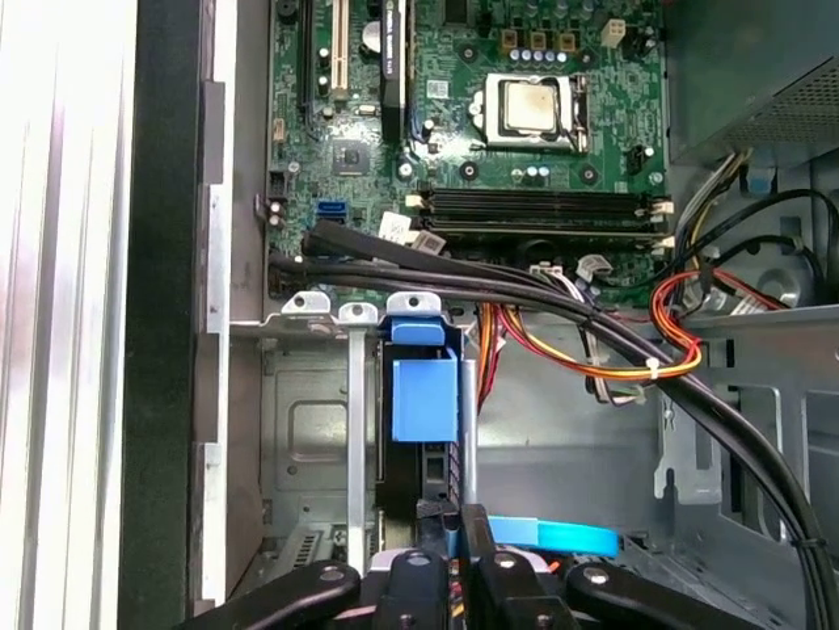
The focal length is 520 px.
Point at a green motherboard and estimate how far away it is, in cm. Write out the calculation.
Location: (331, 154)
Edge pixels: (270, 127), (663, 127)
Span in the image = 663 - 270 = 393 px
True span ≈ 24.4 cm
Distance from the camera = focal length × true span / span in the image = 520 × 24.4 / 393 = 32.3 cm
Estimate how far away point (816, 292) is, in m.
0.329
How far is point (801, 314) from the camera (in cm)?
21.3
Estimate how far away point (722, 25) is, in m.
0.281
